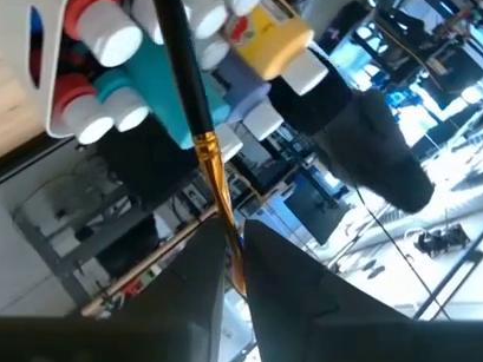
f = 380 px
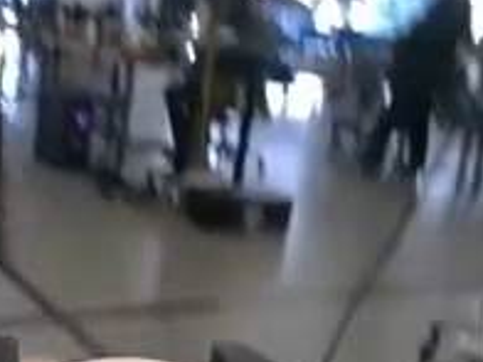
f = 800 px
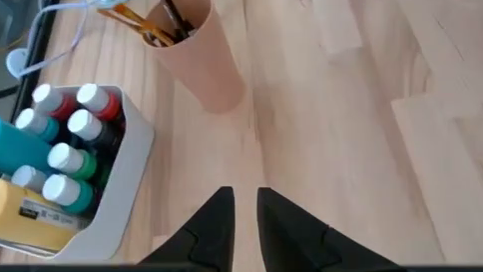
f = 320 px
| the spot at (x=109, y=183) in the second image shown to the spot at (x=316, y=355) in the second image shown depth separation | 1870 mm |
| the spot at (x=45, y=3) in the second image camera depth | 4842 mm |
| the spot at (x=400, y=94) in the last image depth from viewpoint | 345 mm |
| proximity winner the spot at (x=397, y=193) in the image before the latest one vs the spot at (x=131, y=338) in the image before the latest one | the spot at (x=131, y=338) in the image before the latest one |
